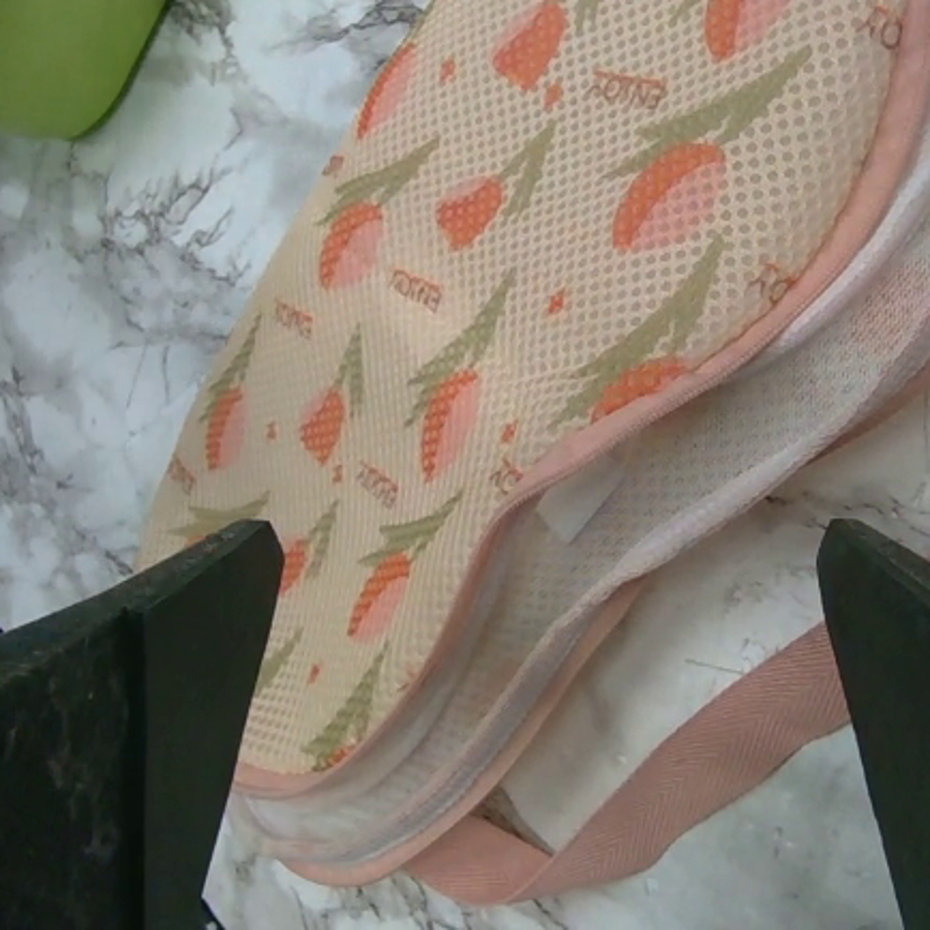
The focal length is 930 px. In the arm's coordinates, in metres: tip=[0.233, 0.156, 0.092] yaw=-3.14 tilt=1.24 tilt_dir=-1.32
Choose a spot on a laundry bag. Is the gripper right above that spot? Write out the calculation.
Laundry bag: pixel (650, 243)
Spot straight below the gripper: (762, 582)
Gap right in the image ≈ -0.001 m
Gap up in the image ≈ 0.069 m
Image right, in the arm's axes = (cos(yaw), sin(yaw)) = (cos(-3.14), sin(-3.14)) = (-1.000, -0.002)
Image up, in the arm's axes = (-sin(yaw), cos(yaw)) = (0.002, -1.000)
Move = gap right × image right + gap up × image up = -0.001 × (-1.000, -0.002) + 0.069 × (0.002, -1.000) = (0.001, -0.069) m
Target = tip + move = (0.233, 0.156) + (0.001, -0.069) = (0.234, 0.087) m
Length of the move = √(0.001² + (-0.069)²) = 0.069 m
Lined up (within 0.02 m)? 0.069 ≥ 0.02, so no
